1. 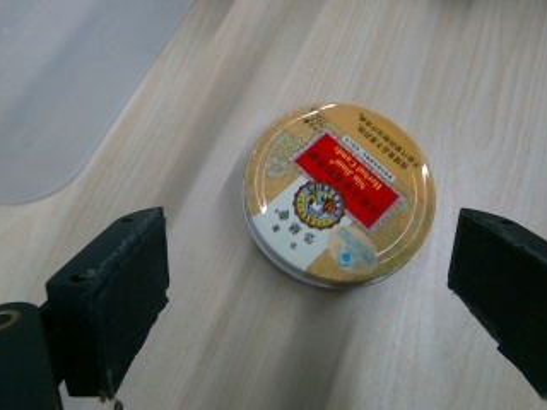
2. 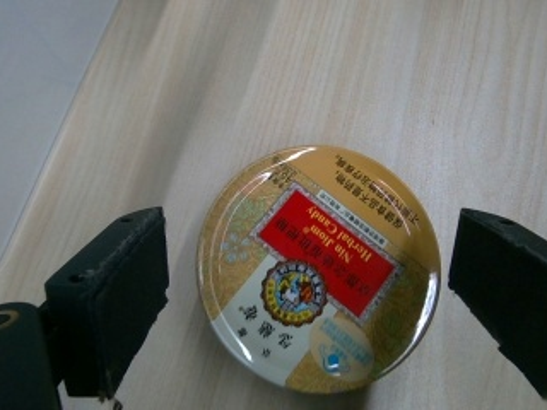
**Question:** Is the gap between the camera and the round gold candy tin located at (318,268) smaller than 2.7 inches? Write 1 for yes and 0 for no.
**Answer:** 0

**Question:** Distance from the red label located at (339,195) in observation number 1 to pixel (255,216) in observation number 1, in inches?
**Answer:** 1.2

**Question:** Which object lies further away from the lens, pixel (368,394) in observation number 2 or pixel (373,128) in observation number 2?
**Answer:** pixel (373,128) in observation number 2

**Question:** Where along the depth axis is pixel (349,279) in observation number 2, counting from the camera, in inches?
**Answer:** 4.1

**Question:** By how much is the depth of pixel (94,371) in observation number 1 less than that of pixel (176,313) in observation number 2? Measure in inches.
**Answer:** 2.3

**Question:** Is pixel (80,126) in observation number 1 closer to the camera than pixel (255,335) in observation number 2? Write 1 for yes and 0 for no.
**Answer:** 0

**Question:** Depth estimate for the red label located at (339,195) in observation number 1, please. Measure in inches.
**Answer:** 5.2

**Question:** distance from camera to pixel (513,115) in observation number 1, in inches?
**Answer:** 7.1

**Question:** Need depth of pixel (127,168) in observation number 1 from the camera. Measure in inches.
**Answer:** 6.2

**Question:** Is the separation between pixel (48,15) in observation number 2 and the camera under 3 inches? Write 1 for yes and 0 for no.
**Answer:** 0

